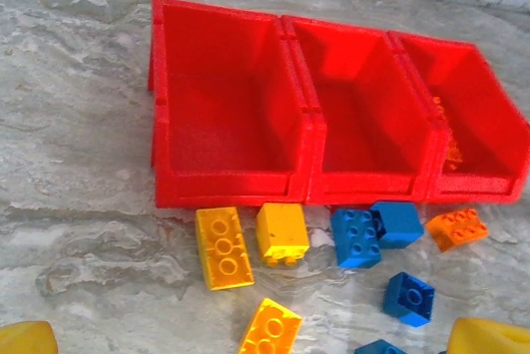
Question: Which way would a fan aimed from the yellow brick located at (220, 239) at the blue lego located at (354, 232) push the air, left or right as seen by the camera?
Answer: right

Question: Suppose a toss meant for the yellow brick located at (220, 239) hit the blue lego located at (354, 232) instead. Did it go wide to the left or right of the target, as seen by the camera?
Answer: right

